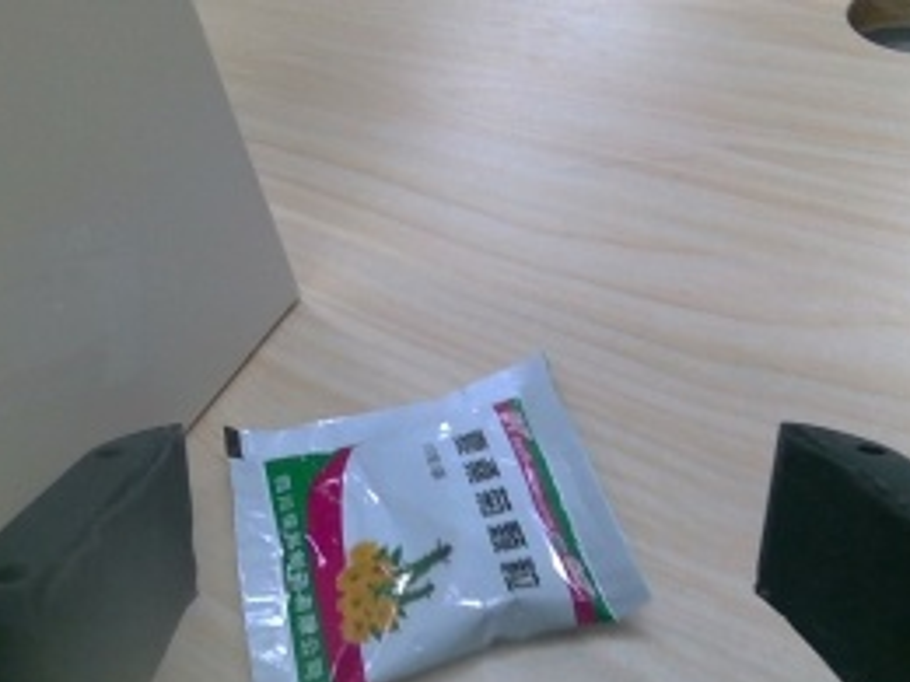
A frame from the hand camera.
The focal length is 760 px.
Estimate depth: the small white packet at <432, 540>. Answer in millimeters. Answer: Its depth is about 162 millimeters.
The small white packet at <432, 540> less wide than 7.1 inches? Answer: yes
